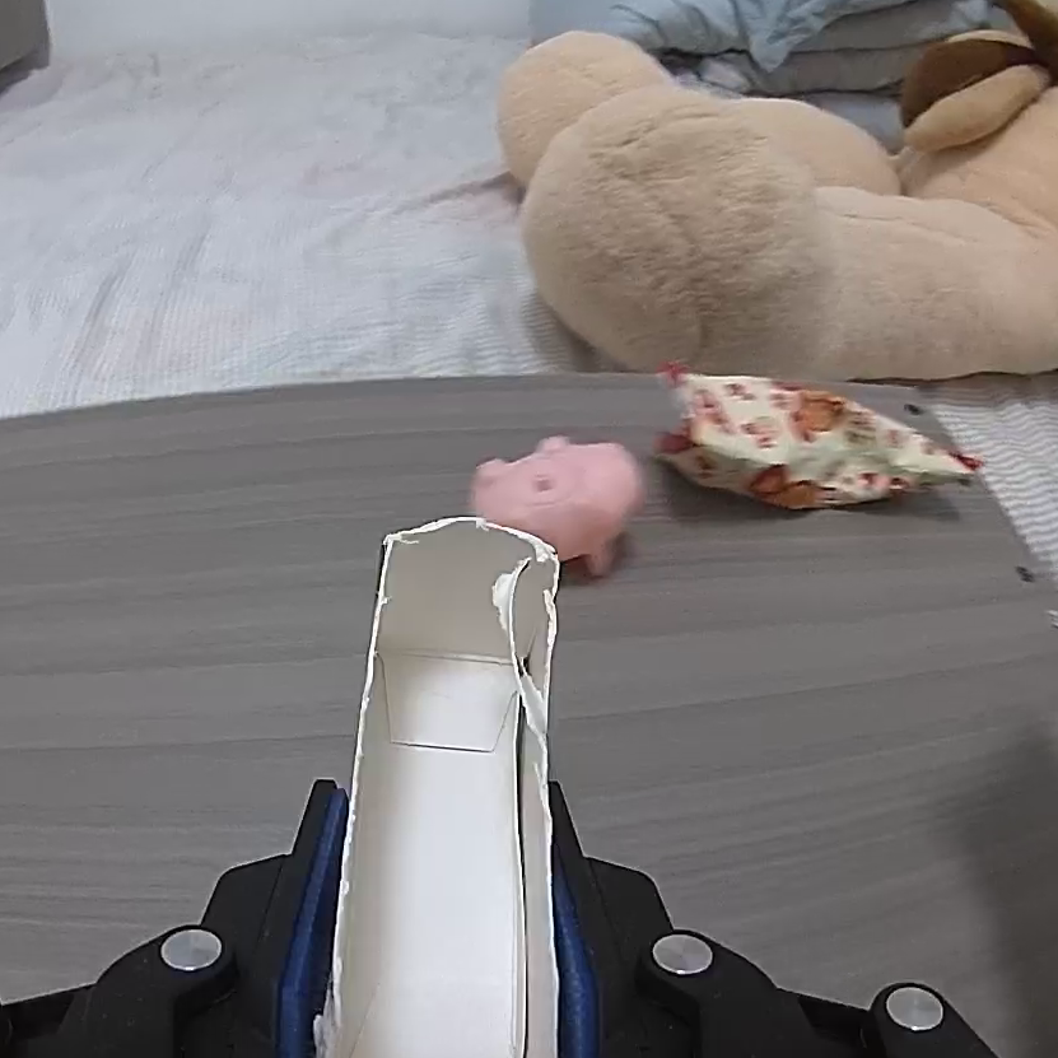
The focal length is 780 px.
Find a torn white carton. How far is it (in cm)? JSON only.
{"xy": [456, 760], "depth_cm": 9.9}
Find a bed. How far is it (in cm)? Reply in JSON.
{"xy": [180, 239], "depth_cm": 59.0}
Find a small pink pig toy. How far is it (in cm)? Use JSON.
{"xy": [563, 494], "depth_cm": 20.8}
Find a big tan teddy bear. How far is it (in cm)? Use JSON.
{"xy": [945, 177], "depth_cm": 56.9}
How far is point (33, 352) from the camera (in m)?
0.479
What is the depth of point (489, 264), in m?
0.564
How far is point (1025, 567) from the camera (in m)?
0.236
